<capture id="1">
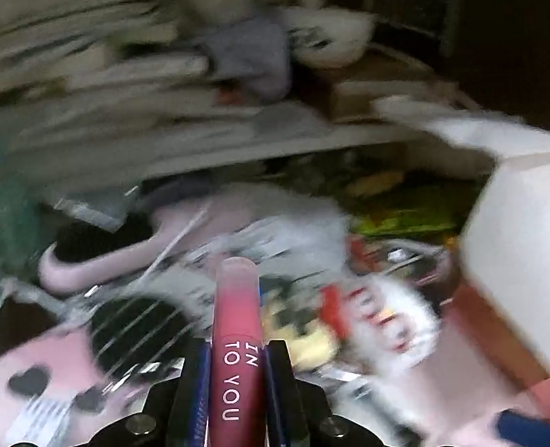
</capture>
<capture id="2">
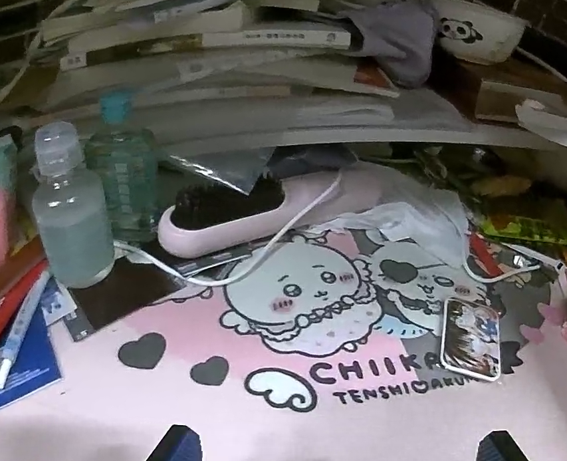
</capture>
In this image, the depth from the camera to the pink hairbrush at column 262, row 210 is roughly 11.6 inches.
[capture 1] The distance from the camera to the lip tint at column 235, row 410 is 4.1 inches.
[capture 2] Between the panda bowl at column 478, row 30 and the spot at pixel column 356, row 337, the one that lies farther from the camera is the panda bowl at column 478, row 30.
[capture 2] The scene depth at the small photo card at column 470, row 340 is 9.5 inches.
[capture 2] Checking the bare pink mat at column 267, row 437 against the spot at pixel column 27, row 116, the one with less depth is the bare pink mat at column 267, row 437.
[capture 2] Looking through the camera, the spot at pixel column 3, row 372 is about 7.3 inches away.
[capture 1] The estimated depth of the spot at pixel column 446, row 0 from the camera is 28.2 inches.
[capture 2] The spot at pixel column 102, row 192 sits 9.4 inches from the camera.
